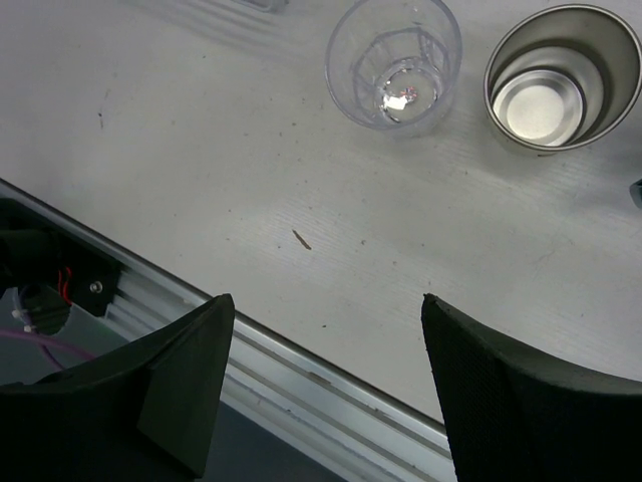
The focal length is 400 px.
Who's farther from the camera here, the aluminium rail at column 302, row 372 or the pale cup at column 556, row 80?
It's the aluminium rail.
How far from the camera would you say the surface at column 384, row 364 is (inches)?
13 inches from the camera.
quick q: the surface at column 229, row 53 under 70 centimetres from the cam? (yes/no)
yes
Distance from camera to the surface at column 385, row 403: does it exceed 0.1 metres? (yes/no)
yes
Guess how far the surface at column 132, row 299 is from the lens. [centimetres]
Roughly 43 centimetres from the viewpoint.
